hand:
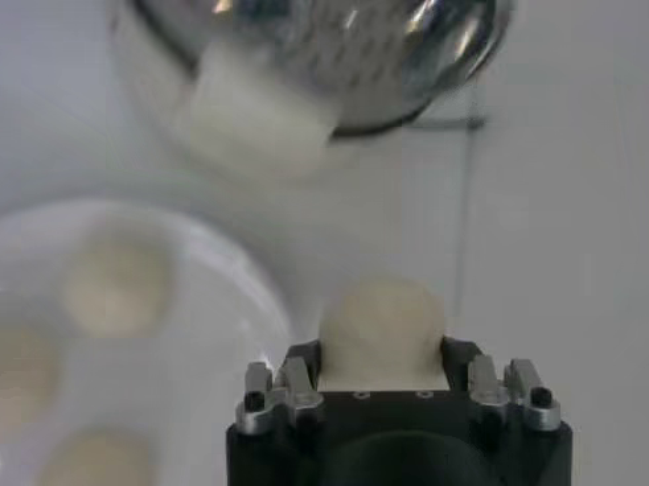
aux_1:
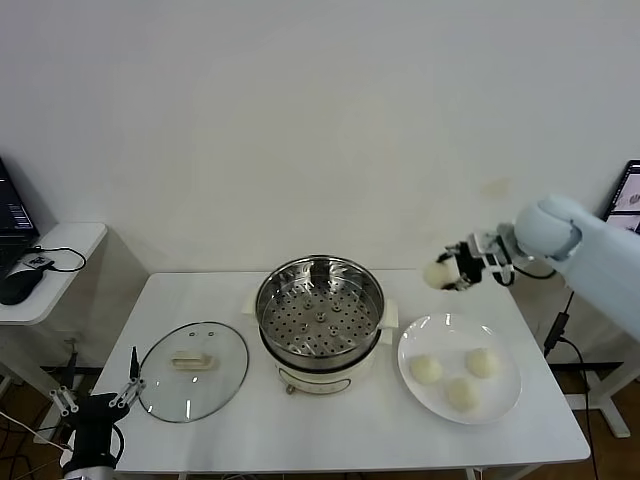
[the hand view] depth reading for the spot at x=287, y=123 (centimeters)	26
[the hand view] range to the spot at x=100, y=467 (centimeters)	37
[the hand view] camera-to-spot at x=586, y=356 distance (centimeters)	62
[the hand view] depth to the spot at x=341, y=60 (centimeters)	34
